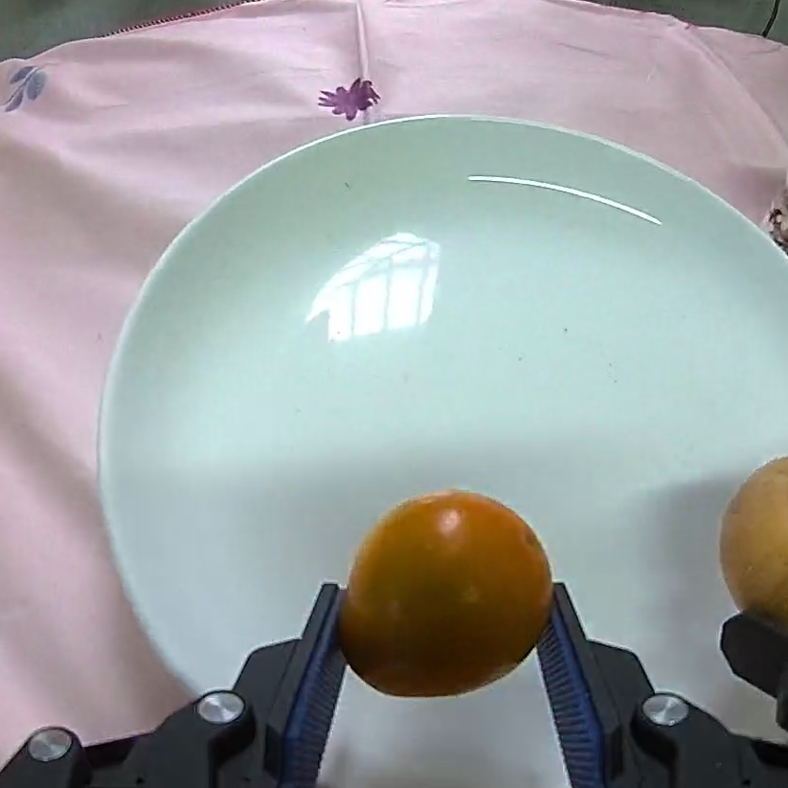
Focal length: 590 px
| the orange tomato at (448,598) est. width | 4cm. |
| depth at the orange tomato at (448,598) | 10cm. |
